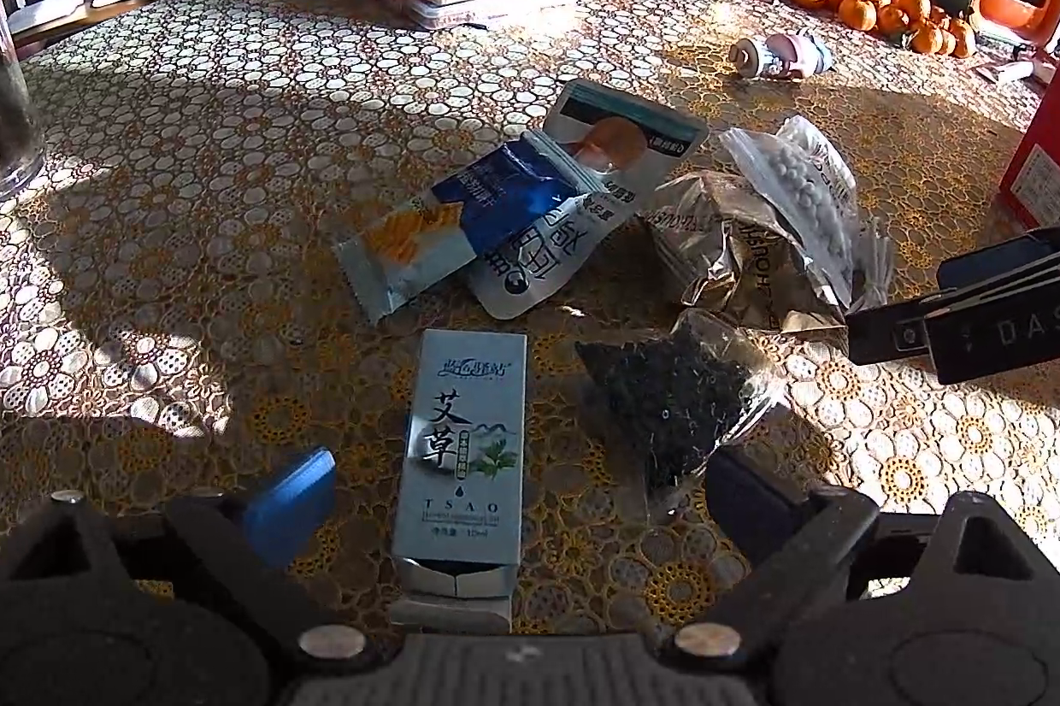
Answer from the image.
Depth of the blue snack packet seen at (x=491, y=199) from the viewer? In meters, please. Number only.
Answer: 0.228
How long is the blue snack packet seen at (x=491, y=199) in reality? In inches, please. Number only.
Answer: 3.8
